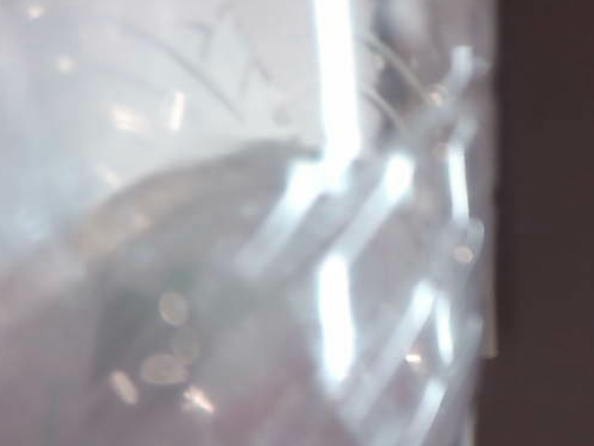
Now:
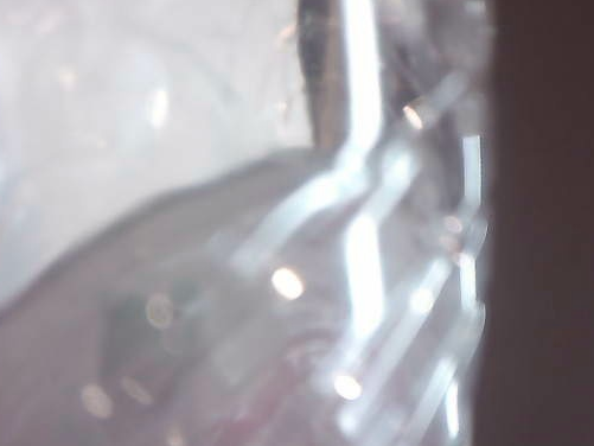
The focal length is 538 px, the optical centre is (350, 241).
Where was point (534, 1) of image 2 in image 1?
out of view
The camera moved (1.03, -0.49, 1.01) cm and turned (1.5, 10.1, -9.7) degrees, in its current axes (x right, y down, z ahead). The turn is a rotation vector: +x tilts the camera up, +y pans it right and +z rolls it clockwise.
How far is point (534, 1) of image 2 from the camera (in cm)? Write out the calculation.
In image 1: out of view, so can't triangulate
Depth ≈ 42.4 cm
